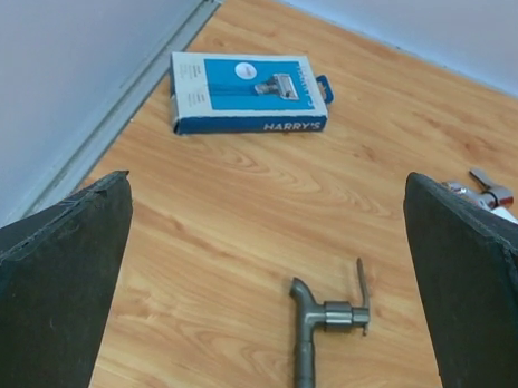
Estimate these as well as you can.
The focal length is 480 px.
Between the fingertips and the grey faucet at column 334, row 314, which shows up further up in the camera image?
the fingertips
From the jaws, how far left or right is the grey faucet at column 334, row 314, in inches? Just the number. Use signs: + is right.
+2.4
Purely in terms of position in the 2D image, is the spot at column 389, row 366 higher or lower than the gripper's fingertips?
lower
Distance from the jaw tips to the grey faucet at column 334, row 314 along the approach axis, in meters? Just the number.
0.065
